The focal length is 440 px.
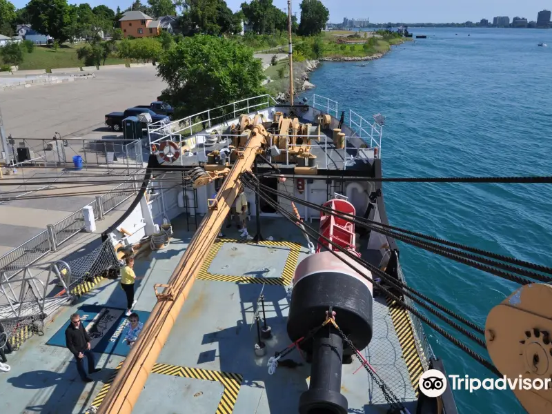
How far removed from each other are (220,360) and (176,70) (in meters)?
31.5

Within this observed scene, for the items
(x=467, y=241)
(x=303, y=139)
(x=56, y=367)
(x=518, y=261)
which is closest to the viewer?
(x=518, y=261)

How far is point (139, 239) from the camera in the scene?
14.3 meters

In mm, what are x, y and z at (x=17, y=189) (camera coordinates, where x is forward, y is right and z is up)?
(25365, -15060, 1029)

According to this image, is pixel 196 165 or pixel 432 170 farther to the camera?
pixel 432 170

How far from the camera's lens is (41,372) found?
360 inches

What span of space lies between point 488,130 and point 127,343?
4300 cm

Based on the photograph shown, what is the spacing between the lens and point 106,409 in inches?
203

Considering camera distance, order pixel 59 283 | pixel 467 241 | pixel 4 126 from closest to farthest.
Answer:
pixel 59 283, pixel 467 241, pixel 4 126

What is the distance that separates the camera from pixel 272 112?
23754mm

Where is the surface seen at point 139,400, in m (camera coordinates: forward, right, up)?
(8.51, -2.65, -3.76)

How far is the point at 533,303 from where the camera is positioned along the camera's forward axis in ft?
10.8

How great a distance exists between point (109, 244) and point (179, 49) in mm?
27529

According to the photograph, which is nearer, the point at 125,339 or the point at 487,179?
the point at 487,179

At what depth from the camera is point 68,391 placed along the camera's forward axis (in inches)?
342

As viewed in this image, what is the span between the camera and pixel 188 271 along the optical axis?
280 inches

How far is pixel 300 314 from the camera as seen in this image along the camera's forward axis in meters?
8.66

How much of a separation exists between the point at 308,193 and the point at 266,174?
131 inches

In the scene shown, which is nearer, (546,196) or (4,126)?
(546,196)

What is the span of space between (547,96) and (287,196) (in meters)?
62.1

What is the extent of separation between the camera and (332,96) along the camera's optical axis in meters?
62.9

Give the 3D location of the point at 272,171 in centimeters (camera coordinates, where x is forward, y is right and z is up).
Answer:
(1435, -13, 115)

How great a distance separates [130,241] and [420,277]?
42.6 feet
